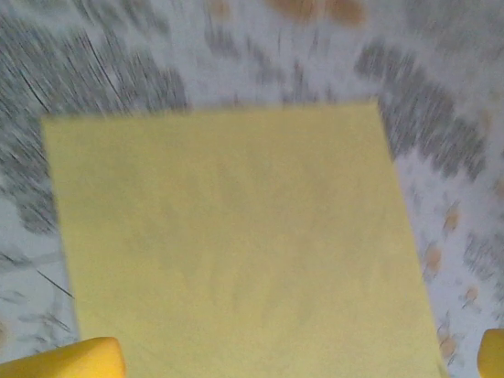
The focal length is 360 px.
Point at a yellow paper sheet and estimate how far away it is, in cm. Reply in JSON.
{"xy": [240, 244], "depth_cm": 19.3}
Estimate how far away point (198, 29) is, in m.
0.20
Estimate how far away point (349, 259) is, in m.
0.22
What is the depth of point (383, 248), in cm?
22.9
